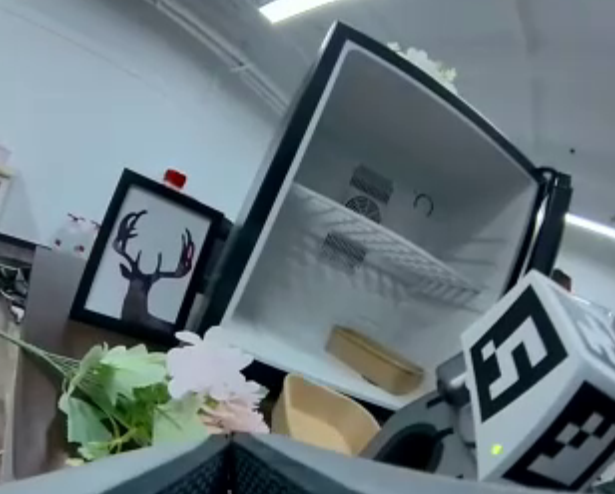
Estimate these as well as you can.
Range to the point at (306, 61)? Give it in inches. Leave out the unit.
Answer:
145.1
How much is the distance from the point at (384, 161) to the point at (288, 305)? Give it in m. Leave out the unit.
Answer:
0.340
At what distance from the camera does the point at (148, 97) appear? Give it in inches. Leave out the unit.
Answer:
106.0
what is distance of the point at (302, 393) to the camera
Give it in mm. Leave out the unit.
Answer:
326
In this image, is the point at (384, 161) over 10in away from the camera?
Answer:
Yes
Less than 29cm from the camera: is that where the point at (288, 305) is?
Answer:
No
